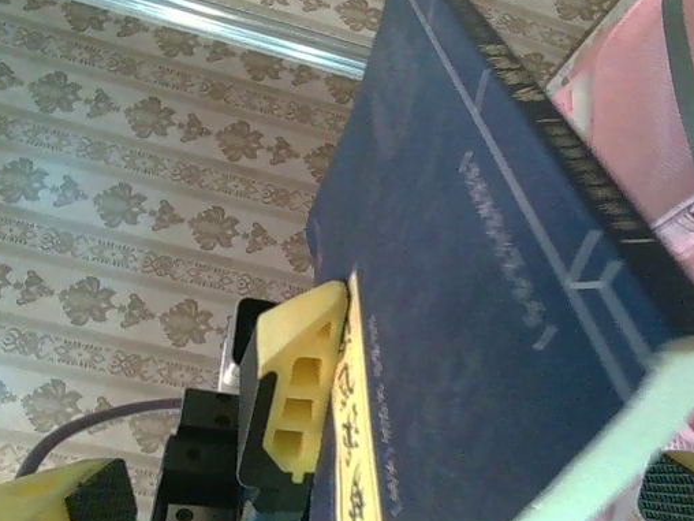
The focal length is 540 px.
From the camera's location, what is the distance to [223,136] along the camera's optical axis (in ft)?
2.690

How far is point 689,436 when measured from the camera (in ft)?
0.865

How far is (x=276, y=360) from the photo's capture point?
17.1cm

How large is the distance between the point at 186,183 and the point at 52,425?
36.8 cm

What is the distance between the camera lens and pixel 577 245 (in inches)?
2.65

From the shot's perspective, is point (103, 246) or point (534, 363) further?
point (103, 246)

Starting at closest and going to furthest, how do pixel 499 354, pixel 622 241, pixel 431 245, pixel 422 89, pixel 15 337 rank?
pixel 622 241
pixel 499 354
pixel 431 245
pixel 422 89
pixel 15 337

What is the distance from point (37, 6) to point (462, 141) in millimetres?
944

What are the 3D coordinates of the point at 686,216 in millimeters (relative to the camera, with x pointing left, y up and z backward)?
(-155, 20, -234)

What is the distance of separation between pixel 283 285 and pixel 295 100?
11.59 inches

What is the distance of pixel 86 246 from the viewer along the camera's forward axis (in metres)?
0.757

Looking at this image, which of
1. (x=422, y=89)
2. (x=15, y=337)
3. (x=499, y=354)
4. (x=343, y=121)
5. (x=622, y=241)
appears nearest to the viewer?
(x=622, y=241)

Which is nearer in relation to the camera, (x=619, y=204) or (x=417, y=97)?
(x=619, y=204)

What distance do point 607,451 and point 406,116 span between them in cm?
11.0

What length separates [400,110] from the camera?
0.155 m

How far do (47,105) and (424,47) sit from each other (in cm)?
81.6

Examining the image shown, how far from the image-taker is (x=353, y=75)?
866 mm

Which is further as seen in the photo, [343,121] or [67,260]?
[343,121]

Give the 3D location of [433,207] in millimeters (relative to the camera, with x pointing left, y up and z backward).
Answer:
(-20, 12, -120)

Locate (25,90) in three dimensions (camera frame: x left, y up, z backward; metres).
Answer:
(0.463, 0.244, -0.801)

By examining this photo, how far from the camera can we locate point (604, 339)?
0.060m

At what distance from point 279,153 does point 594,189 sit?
0.781m

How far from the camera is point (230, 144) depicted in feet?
2.685
